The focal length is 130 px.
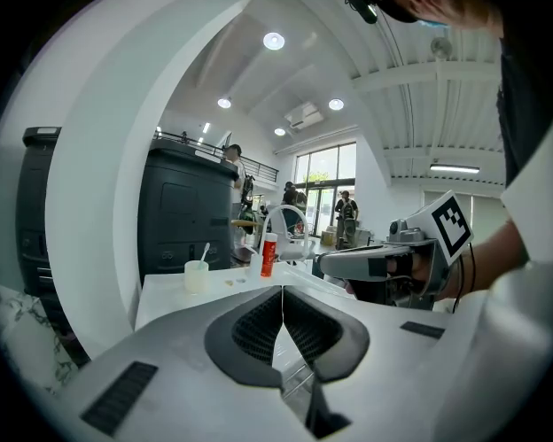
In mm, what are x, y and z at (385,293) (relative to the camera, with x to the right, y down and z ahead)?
(157, 105, 146)

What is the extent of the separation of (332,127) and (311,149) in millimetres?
1415

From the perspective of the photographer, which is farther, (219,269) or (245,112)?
(245,112)

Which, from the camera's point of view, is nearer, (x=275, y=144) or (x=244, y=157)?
(x=244, y=157)

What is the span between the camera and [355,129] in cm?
403.1

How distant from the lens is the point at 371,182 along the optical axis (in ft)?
12.713

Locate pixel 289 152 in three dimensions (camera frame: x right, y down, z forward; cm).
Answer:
(65.0, -349.4, 638.2)

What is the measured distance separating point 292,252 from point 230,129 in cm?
568.9

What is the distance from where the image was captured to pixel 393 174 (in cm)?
319.4

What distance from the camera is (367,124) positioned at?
1.591m

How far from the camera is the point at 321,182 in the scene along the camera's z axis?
18.367 feet

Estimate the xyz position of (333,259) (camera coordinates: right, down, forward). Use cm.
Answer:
(6.9, 4.7, 15.1)

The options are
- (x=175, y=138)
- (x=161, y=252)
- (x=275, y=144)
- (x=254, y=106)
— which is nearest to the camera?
(x=161, y=252)

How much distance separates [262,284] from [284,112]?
20.166 ft

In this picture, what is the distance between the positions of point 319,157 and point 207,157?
6245mm

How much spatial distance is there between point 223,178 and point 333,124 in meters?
5.754

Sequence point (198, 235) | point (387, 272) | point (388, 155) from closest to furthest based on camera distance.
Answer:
point (387, 272)
point (198, 235)
point (388, 155)

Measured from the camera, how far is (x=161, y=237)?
464 millimetres

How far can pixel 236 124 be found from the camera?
476.5 centimetres

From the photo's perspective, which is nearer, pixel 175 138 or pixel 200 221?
pixel 200 221

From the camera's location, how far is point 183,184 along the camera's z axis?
1.688 feet

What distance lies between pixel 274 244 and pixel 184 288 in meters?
0.404

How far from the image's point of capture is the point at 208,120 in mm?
4154
